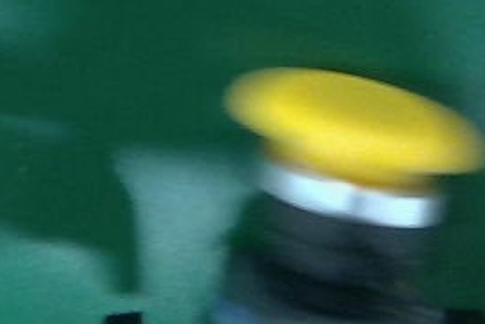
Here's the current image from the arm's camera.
Estimate depth: the yellow button near (351, 133). [centimetres] Reply in plain English. The yellow button near (351, 133) sits about 15.6 centimetres away.
Can the hand, opened 1 centimetre, get around the yellow button near (351, 133)? Yes or no? No.
How long is the yellow button near (351, 133), measured along its longest visible side? [centimetres] Reply in plain English. It comes to about 5.5 centimetres.
